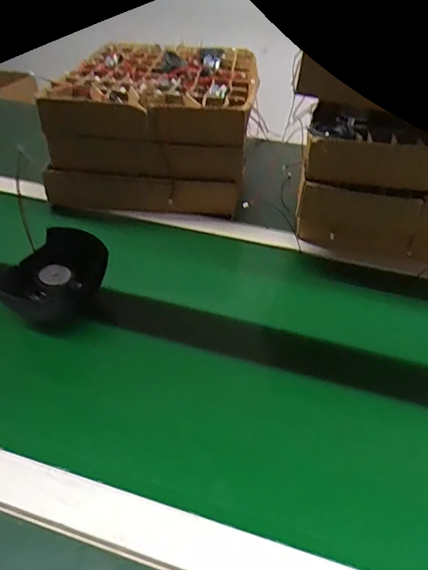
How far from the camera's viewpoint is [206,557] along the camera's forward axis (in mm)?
339

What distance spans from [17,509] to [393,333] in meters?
0.65

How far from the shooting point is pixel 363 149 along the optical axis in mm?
547

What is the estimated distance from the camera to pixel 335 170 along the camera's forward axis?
0.56 meters

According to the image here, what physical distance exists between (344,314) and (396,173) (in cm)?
31.3

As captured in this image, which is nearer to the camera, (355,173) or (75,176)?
(355,173)

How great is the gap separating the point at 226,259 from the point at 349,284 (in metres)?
0.23

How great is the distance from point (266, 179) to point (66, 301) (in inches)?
16.98

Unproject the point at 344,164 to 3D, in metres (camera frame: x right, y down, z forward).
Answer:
(0.160, -0.147, 0.558)

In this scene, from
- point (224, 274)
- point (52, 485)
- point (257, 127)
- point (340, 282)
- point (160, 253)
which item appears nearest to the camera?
point (52, 485)

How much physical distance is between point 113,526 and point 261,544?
117 millimetres

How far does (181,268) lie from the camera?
65.4 centimetres

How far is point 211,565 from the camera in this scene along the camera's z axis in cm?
33.5

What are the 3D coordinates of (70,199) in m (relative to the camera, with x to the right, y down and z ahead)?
(-0.250, -0.149, 0.793)

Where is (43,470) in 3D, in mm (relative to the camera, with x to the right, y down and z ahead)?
(-145, 158, 388)

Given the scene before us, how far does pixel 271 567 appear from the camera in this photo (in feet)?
1.11

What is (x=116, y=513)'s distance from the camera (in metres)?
0.36

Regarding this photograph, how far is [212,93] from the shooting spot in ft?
2.32

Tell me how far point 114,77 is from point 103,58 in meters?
0.12

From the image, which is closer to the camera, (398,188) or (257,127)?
(398,188)

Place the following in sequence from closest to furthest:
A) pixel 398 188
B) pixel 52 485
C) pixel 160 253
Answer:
pixel 52 485
pixel 398 188
pixel 160 253

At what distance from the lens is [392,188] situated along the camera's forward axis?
1.845ft

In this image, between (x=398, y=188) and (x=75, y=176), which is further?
(x=75, y=176)
